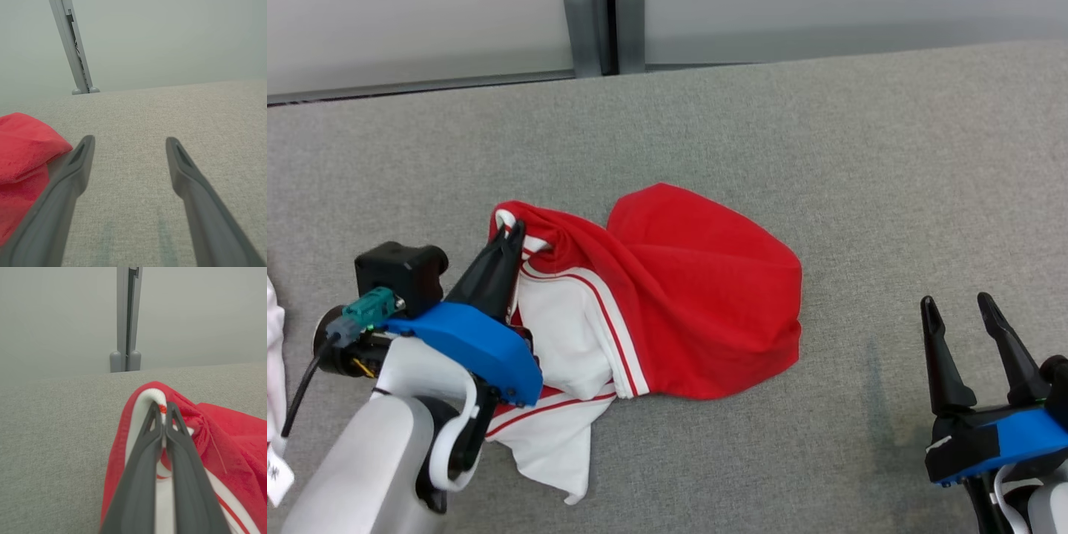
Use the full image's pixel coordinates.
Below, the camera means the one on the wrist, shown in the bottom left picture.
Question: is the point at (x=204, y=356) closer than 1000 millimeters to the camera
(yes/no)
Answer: yes

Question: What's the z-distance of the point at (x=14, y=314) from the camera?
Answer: 51.0 centimeters

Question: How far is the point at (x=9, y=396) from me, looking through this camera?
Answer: 31.4 centimeters

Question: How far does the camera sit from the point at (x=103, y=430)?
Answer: 25.6 centimeters

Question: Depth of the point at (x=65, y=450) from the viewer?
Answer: 23.7 centimeters

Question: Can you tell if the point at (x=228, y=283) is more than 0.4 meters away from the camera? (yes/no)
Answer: yes

